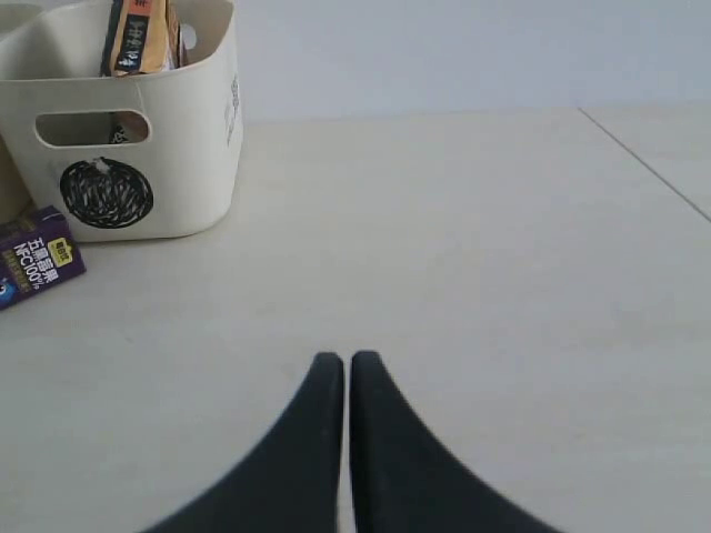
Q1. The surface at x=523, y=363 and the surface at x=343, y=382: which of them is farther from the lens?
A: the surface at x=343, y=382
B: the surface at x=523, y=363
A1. B

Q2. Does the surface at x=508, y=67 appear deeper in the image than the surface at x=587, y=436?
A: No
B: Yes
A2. B

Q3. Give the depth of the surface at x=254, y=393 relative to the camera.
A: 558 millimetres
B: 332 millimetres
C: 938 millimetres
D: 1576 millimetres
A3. B

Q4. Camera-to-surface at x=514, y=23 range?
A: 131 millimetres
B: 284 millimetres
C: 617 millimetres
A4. C

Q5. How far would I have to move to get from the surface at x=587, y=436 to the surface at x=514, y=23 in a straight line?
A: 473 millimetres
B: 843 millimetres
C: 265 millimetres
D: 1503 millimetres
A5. A

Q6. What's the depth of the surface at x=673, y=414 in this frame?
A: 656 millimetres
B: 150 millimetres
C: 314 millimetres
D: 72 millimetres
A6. C

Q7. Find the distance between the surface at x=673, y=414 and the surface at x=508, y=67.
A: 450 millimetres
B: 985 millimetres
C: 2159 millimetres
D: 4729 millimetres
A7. A

